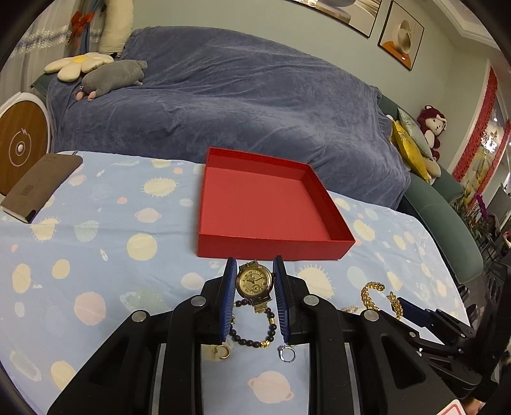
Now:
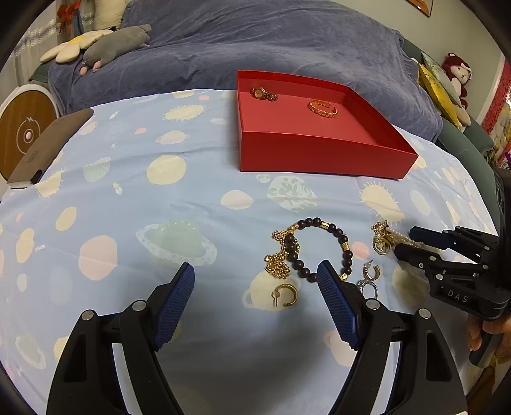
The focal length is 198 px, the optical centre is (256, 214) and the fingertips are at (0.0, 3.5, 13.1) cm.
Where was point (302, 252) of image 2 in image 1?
[236, 324]
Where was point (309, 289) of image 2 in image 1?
[239, 349]
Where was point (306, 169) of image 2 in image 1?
[250, 257]
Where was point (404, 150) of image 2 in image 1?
[342, 239]
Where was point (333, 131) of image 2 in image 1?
[282, 219]
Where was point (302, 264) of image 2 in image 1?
[235, 332]
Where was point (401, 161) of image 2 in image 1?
[339, 247]
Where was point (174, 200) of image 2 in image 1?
[146, 275]
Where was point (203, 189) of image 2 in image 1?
[168, 269]
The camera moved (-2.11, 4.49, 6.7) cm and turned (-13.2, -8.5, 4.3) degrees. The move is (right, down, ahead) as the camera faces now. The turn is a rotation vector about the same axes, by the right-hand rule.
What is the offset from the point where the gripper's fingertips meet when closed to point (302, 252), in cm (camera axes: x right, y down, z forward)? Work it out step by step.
Match in image 1: (236, 324)
Lens distortion: too large to triangulate
Depth by eye: about 15.9 cm
Right of the camera = (x - centre x) * depth / focal length = (302 - 256) * 15.9 / 198 = 3.7 cm
Down from the camera = (y - centre y) * depth / focal length = (252 - 214) * 15.9 / 198 = 3.1 cm
From the fingertips = (right, down, depth) - fingertips = (3.7, 3.1, 15.9) - (0.0, 3.5, 13.1) = (3.7, -0.4, 2.8) cm
If I closed now, would that point be between the fingertips? no
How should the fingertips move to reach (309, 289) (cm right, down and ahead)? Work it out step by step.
Match in image 1: (239, 349)
Lens distortion: too large to triangulate
Depth by eye: about 14.2 cm
Right of the camera: about 4.1 cm
Down from the camera: about 5.8 cm
From the fingertips = (right, down, depth) - fingertips = (4.1, 5.8, 14.2) - (0.0, 3.5, 13.1) = (4.1, 2.3, 1.1) cm
If I closed now, would that point be between the fingertips? no
